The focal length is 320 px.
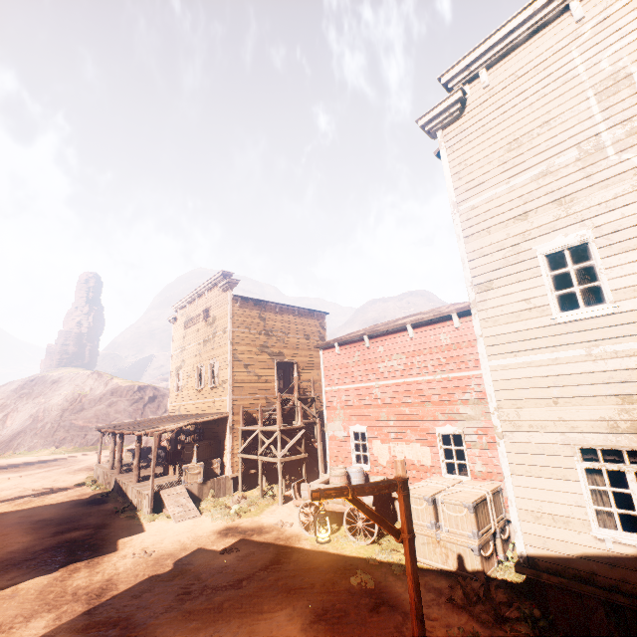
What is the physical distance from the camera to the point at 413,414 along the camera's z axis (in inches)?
460

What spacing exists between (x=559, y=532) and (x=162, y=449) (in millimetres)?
25016

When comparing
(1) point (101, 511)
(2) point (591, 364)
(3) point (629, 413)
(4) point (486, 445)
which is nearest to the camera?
(3) point (629, 413)

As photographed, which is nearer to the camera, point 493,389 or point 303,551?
point 493,389

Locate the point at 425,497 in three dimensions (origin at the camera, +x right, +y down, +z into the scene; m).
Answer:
(2.95, 4.93, 8.79)

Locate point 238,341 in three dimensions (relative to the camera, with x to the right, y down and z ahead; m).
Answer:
(-4.83, 1.41, 19.20)

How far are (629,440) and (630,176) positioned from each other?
15.6 ft

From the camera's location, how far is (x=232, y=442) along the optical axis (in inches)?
690

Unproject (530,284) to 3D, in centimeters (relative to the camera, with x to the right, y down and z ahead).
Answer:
(456, -74, 687)

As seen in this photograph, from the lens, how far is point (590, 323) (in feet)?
19.8

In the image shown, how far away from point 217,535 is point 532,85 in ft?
53.5

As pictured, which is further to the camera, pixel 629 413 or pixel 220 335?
pixel 220 335

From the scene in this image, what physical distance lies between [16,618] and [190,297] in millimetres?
18683

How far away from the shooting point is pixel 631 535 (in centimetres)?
531

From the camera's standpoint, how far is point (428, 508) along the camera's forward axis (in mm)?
8727

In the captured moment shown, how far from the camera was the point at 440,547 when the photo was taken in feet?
27.4

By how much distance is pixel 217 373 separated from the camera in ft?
63.5

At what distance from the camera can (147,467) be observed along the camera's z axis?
21234 mm

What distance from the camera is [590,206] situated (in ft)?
20.5

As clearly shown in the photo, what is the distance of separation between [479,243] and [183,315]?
2272cm

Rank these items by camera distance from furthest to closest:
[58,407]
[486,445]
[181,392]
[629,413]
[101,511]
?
1. [58,407]
2. [181,392]
3. [101,511]
4. [486,445]
5. [629,413]

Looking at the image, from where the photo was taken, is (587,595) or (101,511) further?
(101,511)

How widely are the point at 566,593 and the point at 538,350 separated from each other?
4482 mm
